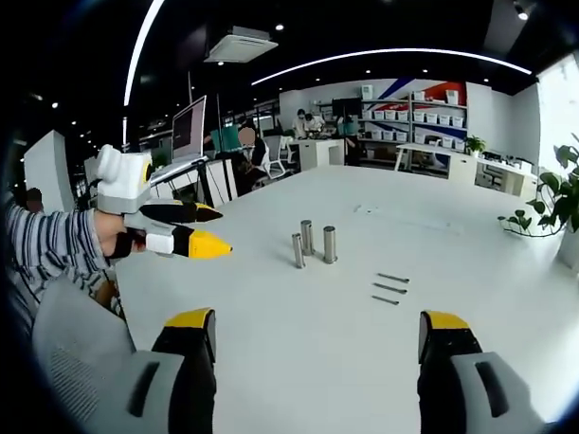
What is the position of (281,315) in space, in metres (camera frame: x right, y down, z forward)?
(-0.012, 0.131, 0.247)

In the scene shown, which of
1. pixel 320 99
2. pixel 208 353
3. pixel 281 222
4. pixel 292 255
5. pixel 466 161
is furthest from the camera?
pixel 320 99

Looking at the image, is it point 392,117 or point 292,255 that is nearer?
point 292,255

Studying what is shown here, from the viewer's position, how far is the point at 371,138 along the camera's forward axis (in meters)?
4.784

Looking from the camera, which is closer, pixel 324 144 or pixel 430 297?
pixel 430 297

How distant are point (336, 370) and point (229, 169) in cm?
235.6

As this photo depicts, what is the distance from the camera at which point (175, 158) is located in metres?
0.833

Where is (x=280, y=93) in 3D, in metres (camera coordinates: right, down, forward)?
(-0.394, -4.102, 5.777)

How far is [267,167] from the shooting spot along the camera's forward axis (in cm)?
270.1

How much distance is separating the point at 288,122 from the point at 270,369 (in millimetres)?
6683

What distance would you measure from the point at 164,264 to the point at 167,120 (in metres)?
5.640

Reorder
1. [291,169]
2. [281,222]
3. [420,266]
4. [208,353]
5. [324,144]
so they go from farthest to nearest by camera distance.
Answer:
1. [291,169]
2. [324,144]
3. [281,222]
4. [420,266]
5. [208,353]

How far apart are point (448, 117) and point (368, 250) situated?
5115mm

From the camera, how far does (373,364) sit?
0.522 feet

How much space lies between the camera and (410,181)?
2.516ft

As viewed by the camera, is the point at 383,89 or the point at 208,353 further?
the point at 383,89

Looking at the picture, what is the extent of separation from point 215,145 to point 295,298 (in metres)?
1.975

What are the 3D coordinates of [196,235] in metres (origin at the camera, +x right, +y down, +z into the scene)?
(-0.088, 0.017, 0.175)

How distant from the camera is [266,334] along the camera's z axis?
0.219 meters

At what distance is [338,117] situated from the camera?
150.93 inches

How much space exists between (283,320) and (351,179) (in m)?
0.731

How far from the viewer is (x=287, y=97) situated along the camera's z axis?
580.4cm

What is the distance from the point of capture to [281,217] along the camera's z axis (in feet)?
1.784
